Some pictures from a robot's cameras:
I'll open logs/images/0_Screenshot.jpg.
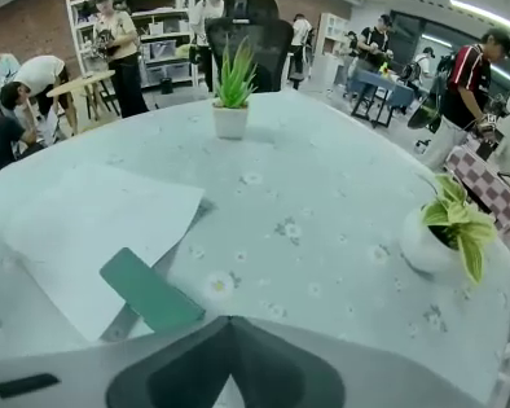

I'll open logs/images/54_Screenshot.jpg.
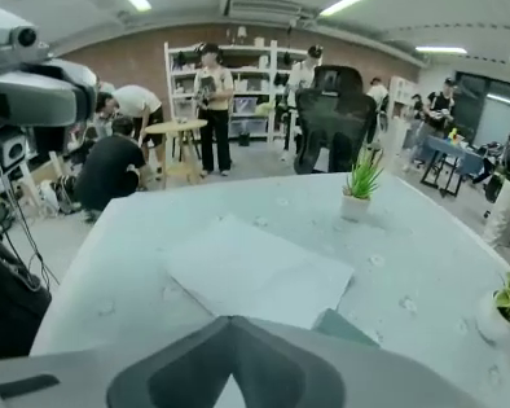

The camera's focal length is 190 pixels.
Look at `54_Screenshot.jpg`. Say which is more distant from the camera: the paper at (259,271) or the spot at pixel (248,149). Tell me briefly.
The spot at pixel (248,149) is the more distant one.
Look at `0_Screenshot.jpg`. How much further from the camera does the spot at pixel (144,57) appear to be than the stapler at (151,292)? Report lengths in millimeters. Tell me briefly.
2716 mm, approximately.
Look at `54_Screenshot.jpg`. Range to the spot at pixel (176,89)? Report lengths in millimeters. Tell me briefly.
Looks like 3586 mm.
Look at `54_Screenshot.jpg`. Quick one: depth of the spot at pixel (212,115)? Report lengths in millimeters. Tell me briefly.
Around 2247 mm.
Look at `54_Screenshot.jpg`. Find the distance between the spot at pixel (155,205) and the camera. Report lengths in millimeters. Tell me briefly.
I'd say 365 mm.
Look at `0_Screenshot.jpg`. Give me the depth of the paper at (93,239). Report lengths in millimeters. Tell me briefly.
Maybe 139 mm.
